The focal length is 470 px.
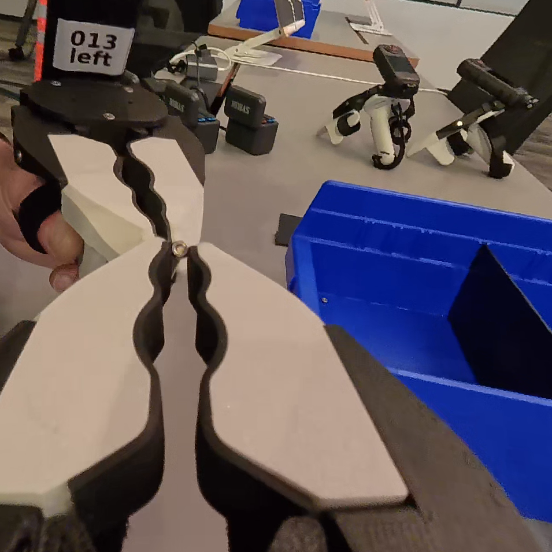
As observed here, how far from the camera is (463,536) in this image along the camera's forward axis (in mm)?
67

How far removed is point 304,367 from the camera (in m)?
0.088

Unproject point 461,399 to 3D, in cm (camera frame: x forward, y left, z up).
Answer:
(22.9, -7.7, -5.5)

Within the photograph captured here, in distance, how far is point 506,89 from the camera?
830 millimetres

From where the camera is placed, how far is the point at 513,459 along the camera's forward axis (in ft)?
0.856

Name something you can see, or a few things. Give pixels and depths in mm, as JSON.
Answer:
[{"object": "dark divider", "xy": [514, 343], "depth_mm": 358}]

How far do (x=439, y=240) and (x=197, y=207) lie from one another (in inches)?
10.98

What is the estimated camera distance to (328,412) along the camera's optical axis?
0.264ft

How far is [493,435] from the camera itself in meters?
0.247

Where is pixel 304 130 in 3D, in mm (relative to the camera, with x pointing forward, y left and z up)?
(916, -38, 277)

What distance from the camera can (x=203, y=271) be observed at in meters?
0.112

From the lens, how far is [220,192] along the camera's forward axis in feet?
1.930
